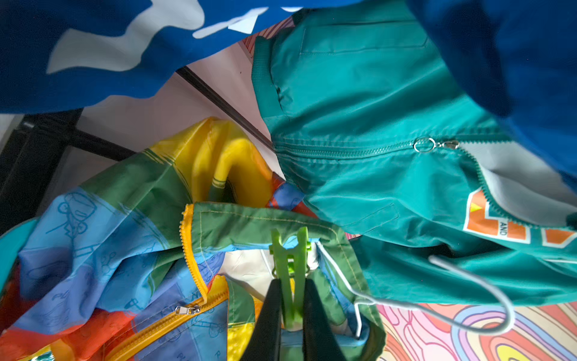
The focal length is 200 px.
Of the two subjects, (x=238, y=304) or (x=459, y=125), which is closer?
(x=459, y=125)

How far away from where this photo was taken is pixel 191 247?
0.149 meters

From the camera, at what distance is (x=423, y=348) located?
61.8 cm

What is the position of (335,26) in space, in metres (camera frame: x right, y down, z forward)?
(0.041, -0.128, 0.182)

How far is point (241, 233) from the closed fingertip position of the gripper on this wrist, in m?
0.072

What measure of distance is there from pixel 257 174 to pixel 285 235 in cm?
6.2

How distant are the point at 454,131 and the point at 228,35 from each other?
0.783ft

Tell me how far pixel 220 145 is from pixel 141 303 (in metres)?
0.141

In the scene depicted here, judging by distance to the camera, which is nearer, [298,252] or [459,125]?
[298,252]

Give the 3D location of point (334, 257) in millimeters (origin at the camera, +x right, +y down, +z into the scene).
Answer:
(42, 72, 194)

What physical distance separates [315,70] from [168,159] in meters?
0.166

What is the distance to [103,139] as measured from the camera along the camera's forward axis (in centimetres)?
27.1

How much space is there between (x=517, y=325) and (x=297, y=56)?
0.871 m

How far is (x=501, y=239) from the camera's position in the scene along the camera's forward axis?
230 millimetres

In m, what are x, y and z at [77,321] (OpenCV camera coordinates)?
(-0.167, 0.106, 0.159)

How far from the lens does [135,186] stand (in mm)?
162

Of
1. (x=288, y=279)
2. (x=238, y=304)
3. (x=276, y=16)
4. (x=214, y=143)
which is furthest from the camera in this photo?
(x=238, y=304)

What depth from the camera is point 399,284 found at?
1.012ft

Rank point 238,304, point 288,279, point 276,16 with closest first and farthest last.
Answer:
point 288,279
point 276,16
point 238,304

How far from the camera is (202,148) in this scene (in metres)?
0.188

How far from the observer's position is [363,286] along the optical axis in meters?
0.199

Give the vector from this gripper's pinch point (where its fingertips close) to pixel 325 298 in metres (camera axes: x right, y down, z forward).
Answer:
(0.040, 0.079, 0.137)

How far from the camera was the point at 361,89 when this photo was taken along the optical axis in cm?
21.2

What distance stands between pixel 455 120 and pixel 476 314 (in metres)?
0.702

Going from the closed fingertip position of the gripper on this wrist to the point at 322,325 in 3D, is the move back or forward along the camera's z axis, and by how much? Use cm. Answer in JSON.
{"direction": "back", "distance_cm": 2.9}

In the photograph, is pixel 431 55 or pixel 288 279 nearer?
pixel 288 279

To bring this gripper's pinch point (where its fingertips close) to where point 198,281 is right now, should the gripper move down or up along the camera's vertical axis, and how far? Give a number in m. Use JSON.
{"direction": "down", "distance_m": 0.035}
